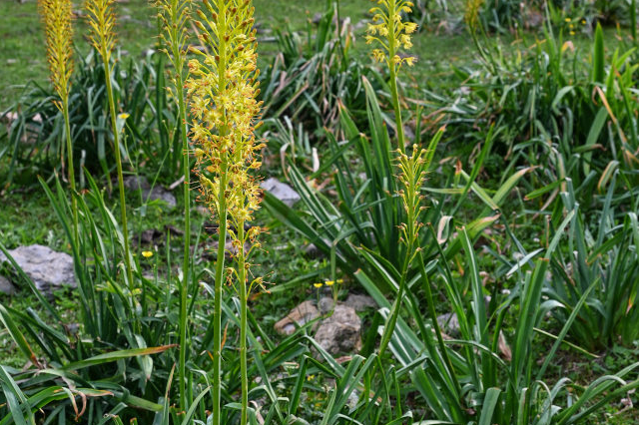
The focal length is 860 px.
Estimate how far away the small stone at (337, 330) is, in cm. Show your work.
Edge pixels: (337, 304), (337, 357)
Real size ≈ 20.5 cm
Size in pixels = 357 - 304 = 53 px
Distance from the camera = focal length · real size / size in pixels = 860 · 20.5 / 53 = 332.6 cm
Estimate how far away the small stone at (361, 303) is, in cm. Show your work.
Edge pixels: (343, 302), (375, 302)
Real size ≈ 13.7 cm
Size in pixels = 375 - 343 = 32 px
Distance from the camera = focal length · real size / size in pixels = 860 · 13.7 / 32 = 368.2 cm
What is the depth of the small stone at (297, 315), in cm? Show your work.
Edge pixels: (274, 330), (317, 306)
Real size ≈ 19.9 cm
Size in pixels = √((317 - 274)² + (330 - 306)²) = 49 px
Distance from the camera = focal length · real size / size in pixels = 860 · 19.9 / 49 = 349.3 cm
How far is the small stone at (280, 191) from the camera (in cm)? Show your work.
Edge pixels: (264, 180), (298, 201)
Real size ≈ 21.5 cm
Size in pixels = √((298 - 264)² + (201 - 180)²) = 40 px
Distance from the camera = focal length · real size / size in pixels = 860 · 21.5 / 40 = 462.2 cm
